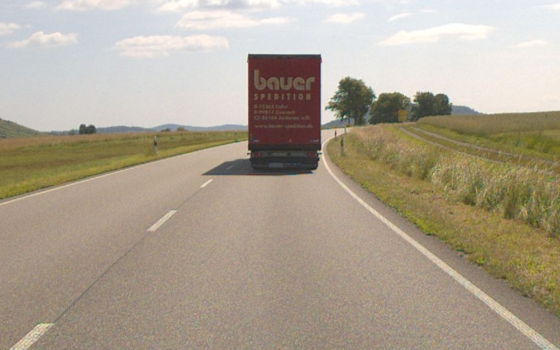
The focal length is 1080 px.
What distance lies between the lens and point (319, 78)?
121 ft

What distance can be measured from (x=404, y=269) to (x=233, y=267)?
1.91 metres

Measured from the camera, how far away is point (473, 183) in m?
24.1

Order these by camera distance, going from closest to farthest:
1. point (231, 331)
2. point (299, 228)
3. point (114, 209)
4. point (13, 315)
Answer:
point (231, 331) → point (13, 315) → point (299, 228) → point (114, 209)

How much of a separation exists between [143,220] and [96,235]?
2580mm

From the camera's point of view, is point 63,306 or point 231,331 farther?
point 63,306

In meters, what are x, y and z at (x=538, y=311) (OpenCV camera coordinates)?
(2.23, 1.12, 9.37)

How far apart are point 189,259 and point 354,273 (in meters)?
2.15

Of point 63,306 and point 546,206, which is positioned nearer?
point 63,306

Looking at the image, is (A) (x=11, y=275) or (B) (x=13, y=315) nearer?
(B) (x=13, y=315)

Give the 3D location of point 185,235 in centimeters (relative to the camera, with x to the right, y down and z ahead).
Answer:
(-136, 83, 1559)

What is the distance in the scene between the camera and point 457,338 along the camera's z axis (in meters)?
8.09

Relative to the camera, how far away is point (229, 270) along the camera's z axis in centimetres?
1177

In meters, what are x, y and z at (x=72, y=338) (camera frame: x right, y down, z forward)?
(-1.55, 1.15, 8.11)

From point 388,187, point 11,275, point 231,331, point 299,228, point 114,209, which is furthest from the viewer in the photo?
point 388,187

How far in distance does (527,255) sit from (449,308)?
11.6 feet

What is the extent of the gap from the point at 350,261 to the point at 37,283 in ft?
12.4

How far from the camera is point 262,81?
36778 millimetres

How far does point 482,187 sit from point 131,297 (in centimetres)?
1503

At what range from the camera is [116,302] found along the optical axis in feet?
31.1

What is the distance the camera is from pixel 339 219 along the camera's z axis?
1854cm

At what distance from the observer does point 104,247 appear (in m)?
13.9

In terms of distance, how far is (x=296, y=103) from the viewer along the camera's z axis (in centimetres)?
3676
